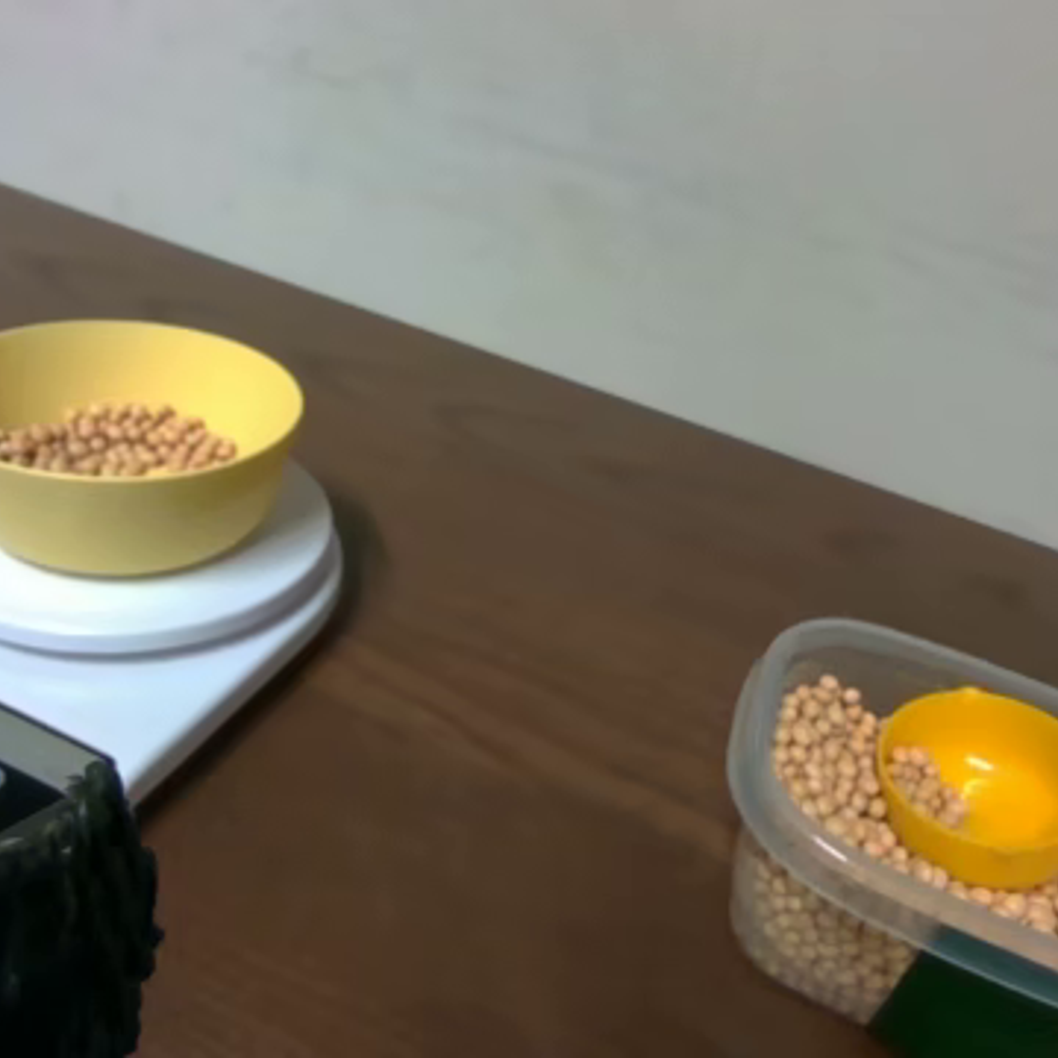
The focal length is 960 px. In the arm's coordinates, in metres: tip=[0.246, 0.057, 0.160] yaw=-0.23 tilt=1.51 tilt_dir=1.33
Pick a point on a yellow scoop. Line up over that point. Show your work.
Yellow scoop: at (1027, 768)
Where the gripper would land: below the picture
Gap right in the picture: about 0.163 m
Gap up in the picture: about 0.169 m
Picture right, in the arm's axes = (cos(yaw), sin(yaw)) = (cos(-0.23), sin(-0.23)) = (0.974, -0.228)
Picture up, in the arm's axes = (-sin(yaw), cos(yaw)) = (0.228, 0.974)
Move = gap right * picture right + gap up * picture up = 0.163 * (0.974, -0.228) + 0.169 * (0.228, 0.974) = (0.197, 0.127) m
Target = tip + move = (0.246, 0.057) + (0.197, 0.127) = (0.443, 0.184) m
Distance to move = sqrt(0.197^2 + 0.127^2) = 0.234 m
Lined up to begin with (within 0.02 m)? 0.234 >= 0.02, so no
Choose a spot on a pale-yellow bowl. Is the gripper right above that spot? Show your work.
Pale-yellow bowl: at (119, 527)
Where the gripper would land: below the picture
Gap right in the picture: about -0.134 m
Gap up in the picture: about 0.190 m
Picture right, in the arm's axes = (cos(yaw), sin(yaw)) = (cos(-0.23), sin(-0.23)) = (0.974, -0.228)
Picture up, in the arm's axes = (-sin(yaw), cos(yaw)) = (0.228, 0.974)
Move = gap right * picture right + gap up * picture up = -0.134 * (0.974, -0.228) + 0.190 * (0.228, 0.974) = (-0.087, 0.216) m
Target = tip + move = (0.246, 0.057) + (-0.087, 0.216) = (0.159, 0.273) m
Distance to move = sqrt((-0.087)^2 + 0.216^2) = 0.233 m
Lined up (within 0.02 m)? 0.233 >= 0.02, so no
